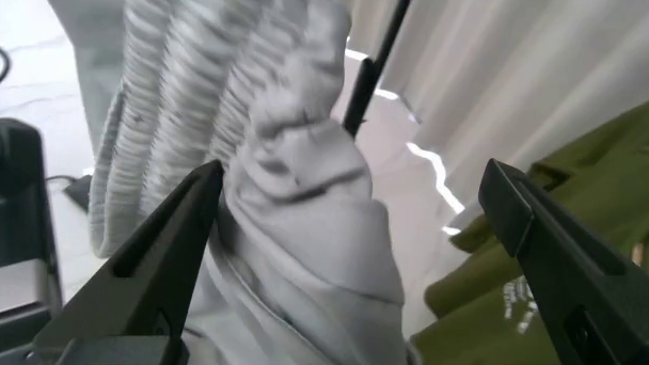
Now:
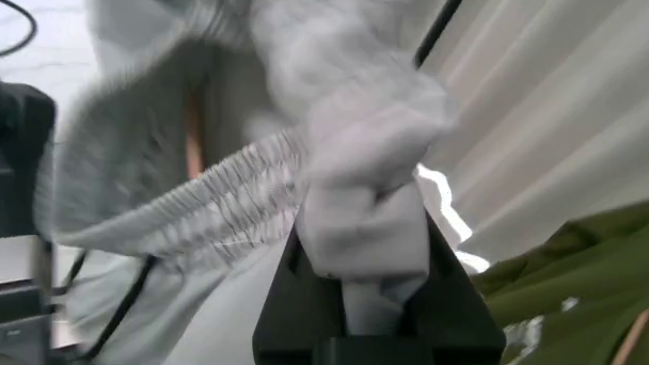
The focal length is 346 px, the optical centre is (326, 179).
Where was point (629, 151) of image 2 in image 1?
[614, 99]
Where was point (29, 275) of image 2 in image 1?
[37, 298]
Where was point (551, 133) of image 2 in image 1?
[536, 95]
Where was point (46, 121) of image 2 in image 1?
[32, 149]
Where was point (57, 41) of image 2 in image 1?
[38, 77]
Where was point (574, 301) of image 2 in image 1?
hidden
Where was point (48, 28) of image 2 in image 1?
[27, 66]
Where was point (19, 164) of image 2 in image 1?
[12, 194]
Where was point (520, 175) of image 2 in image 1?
[512, 141]
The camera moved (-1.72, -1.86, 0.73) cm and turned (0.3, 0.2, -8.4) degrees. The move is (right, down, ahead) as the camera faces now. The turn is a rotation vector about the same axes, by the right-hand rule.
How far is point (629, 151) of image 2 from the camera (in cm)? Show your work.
Same point in image 1: (614, 99)
Lens distortion: small
Without the rotation = (614, 99) rotated by (-0.3, -0.2, 8.4) degrees = (620, 144)
Parallax in x = 620 - 629 = -9 px, too small to triangulate
Depth by eye ≈ 86.9 cm
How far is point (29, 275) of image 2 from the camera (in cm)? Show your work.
Same point in image 1: (37, 298)
Lens distortion: too large to triangulate
Depth by eye ≈ 34.3 cm
